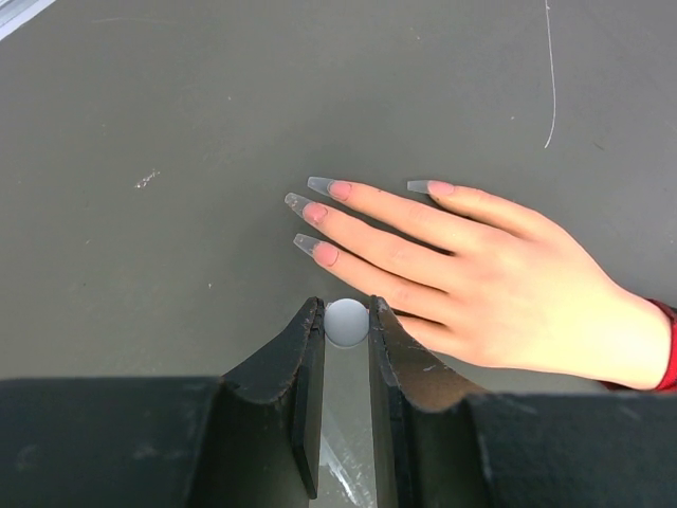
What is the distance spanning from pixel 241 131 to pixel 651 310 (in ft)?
0.739

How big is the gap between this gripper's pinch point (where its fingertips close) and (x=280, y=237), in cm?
7.3

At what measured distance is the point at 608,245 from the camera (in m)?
0.249

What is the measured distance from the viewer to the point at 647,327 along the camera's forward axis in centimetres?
20.0

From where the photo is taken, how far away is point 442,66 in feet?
0.782

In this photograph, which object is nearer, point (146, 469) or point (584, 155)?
point (146, 469)

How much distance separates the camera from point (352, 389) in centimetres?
20.8

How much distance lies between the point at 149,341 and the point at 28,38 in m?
0.155

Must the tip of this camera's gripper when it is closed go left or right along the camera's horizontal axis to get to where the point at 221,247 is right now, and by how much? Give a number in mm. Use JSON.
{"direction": "left", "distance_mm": 61}

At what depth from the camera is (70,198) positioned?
19.1cm

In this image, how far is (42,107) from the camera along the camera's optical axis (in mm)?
193

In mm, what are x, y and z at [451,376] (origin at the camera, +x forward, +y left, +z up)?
(80, -21, -24)

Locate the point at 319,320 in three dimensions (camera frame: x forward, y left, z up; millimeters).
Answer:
(126, 7, -20)

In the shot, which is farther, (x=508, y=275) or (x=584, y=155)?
(x=584, y=155)

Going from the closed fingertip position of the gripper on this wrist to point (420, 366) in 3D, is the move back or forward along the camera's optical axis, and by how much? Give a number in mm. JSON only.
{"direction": "back", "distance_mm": 64}

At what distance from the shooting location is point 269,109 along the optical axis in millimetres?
214

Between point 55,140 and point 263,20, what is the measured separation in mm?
120

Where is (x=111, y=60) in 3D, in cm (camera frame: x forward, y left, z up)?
(20.1, 11.4, 9.5)

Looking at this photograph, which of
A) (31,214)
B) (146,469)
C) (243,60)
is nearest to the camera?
(146,469)

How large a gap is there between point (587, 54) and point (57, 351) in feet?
1.120

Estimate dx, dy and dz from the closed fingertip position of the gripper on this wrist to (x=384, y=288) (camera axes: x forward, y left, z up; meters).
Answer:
(0.052, -0.019, 0.003)

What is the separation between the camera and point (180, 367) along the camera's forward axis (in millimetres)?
193

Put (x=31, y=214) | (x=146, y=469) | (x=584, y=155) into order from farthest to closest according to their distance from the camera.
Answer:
(x=584, y=155)
(x=31, y=214)
(x=146, y=469)

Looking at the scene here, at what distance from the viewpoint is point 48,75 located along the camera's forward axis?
194 mm

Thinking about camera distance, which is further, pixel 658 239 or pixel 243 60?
pixel 658 239

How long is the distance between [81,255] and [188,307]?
5.4cm

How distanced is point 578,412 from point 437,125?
8.71 inches
